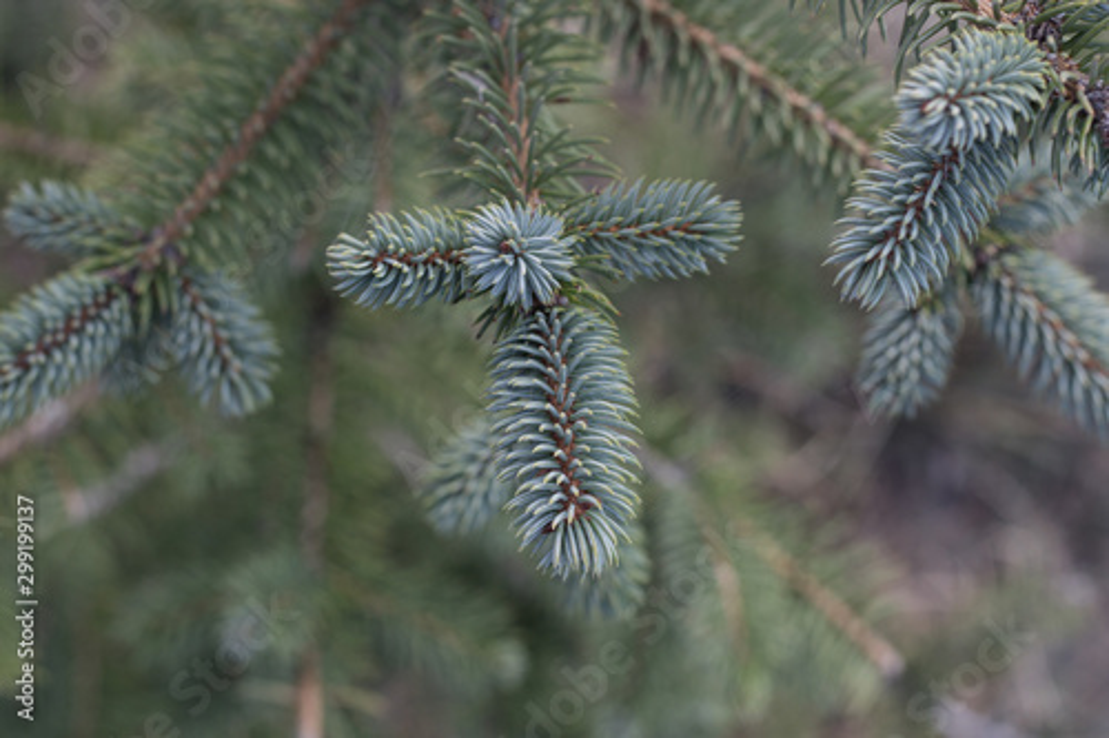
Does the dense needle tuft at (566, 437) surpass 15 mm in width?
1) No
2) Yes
2

